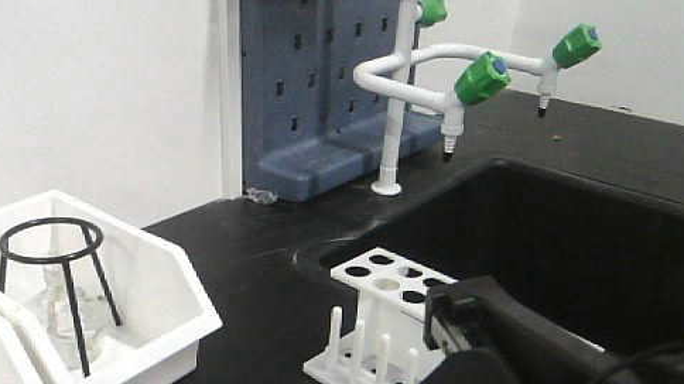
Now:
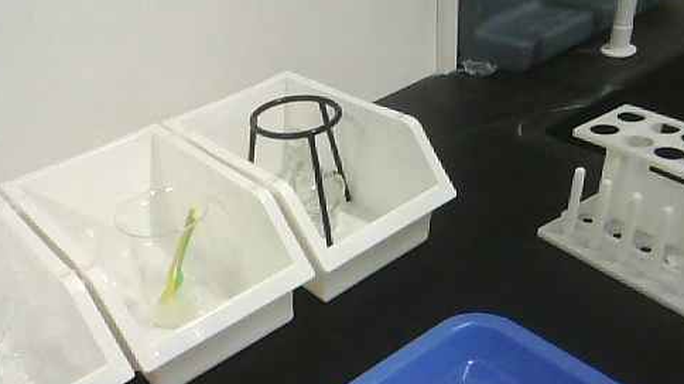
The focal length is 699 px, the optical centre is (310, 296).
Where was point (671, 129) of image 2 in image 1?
[416, 273]
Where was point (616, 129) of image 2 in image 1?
[368, 271]
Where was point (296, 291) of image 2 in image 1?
out of view
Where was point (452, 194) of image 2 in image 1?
[218, 324]
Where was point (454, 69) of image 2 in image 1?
[239, 196]
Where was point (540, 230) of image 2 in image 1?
[305, 365]
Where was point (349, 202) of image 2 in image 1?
[119, 327]
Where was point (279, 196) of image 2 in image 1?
[20, 327]
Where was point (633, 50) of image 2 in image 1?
[399, 189]
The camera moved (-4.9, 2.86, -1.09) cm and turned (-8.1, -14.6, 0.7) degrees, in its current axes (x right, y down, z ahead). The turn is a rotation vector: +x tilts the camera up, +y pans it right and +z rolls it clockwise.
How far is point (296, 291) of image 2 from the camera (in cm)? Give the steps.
In image 1: out of view, so can't triangulate
Depth ≈ 61.7 cm
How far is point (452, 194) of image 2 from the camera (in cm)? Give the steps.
In image 1: (218, 324)
Lens distortion: small
Without the rotation = (218, 324) rotated by (8.1, 14.6, -0.7) degrees = (397, 224)
Parallax in x = 397 − 452 = -55 px
Pixels from centre = 397 − 310 = 87 px
Depth = (focal length × move right − pixels from centre × move ahead) ÷ parallax = (699 × (-4.9) − 87 × (-1.09)) ÷ (-55) = (-3425.1 − (-94.83)) ÷ (-55) = -3330.27 ÷ (-55) = 60.6 cm
